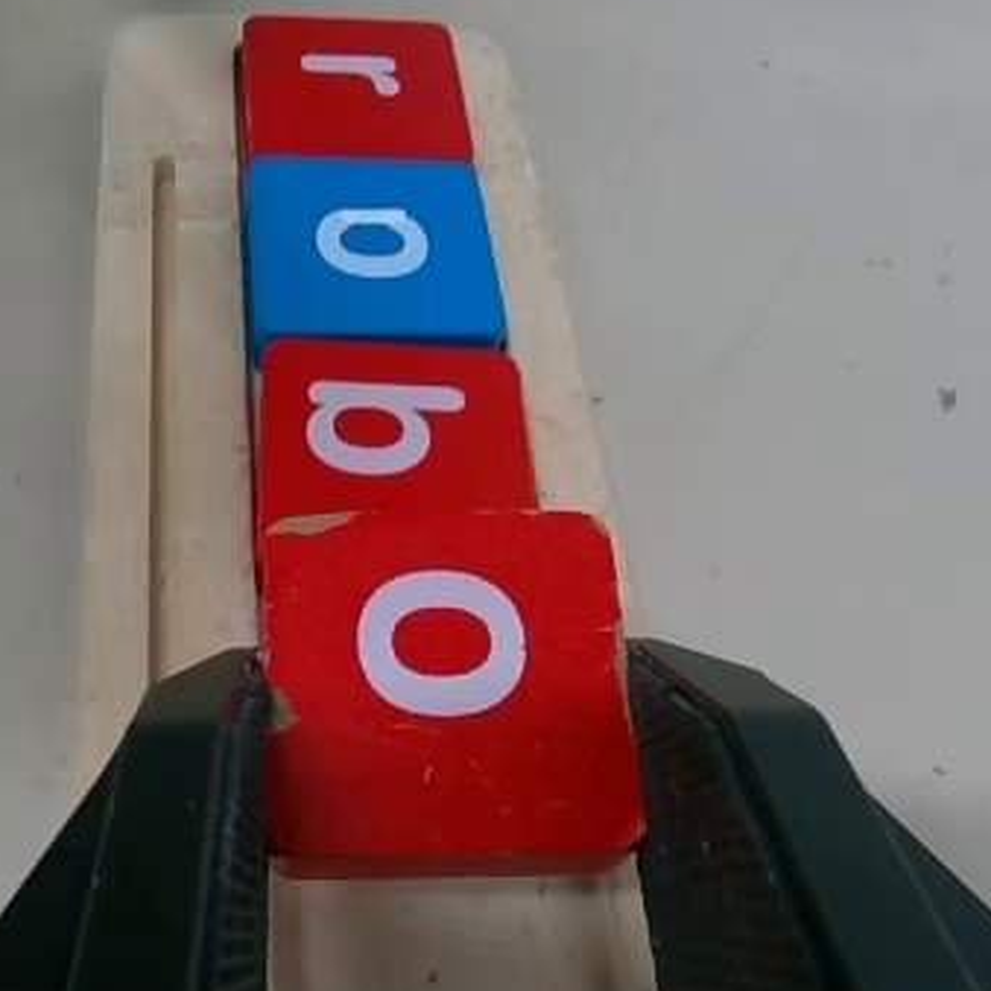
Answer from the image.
est. distance the blue square tile near column 369, row 252 to the red tile near column 448, row 735: 0.07 m
the blue square tile near column 369, row 252 width across: 0.03 m
the red tile near column 448, row 735 width, estimated: 0.03 m
sensor-to-blue square tile near column 369, row 252 distance: 0.15 m
